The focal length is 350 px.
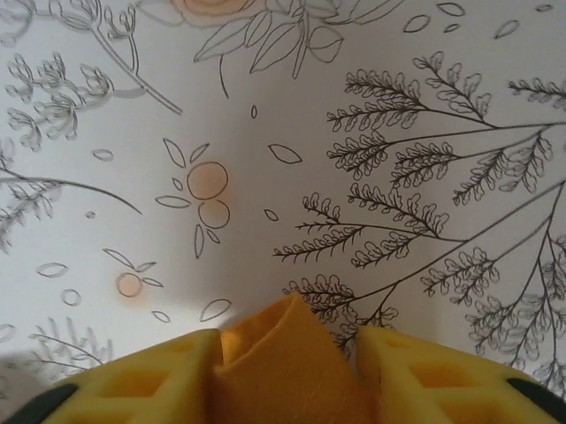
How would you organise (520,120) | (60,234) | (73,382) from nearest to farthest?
(73,382) < (520,120) < (60,234)

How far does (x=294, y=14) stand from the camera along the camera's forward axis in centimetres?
9.3

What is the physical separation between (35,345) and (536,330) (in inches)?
6.09

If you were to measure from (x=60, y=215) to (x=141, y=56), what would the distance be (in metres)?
0.057

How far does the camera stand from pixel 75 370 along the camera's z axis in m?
0.116

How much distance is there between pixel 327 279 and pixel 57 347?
0.095 metres

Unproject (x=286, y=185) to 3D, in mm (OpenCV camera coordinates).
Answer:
(0, -8, 97)

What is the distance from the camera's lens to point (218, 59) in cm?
9.8

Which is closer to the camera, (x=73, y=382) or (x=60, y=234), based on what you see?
(x=73, y=382)

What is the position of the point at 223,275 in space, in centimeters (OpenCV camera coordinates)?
(-1.9, 1.9, 10.3)

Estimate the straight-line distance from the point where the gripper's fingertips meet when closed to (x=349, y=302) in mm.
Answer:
20

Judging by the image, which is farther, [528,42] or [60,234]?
[60,234]

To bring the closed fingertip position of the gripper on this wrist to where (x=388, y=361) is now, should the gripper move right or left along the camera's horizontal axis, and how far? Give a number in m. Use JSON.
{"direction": "right", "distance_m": 0.020}

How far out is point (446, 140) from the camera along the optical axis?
89mm

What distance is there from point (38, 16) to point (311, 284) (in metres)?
0.119

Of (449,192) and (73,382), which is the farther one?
(449,192)

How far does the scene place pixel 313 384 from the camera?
81mm

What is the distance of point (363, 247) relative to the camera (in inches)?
3.74

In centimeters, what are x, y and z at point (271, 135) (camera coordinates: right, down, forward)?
(-0.4, -2.1, 9.7)

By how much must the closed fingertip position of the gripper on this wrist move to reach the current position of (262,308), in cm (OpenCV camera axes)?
(-0.8, -0.7, 0.8)

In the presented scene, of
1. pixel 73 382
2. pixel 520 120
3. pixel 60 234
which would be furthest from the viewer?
pixel 60 234

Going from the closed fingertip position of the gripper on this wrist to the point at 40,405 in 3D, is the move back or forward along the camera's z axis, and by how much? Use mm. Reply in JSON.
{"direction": "back", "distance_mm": 35}

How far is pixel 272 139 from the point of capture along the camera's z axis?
9.7 cm

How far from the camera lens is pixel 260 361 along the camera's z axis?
0.080 metres

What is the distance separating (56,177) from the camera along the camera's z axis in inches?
4.37

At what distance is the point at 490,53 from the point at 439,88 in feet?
0.047

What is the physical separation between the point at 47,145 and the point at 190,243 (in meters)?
0.058
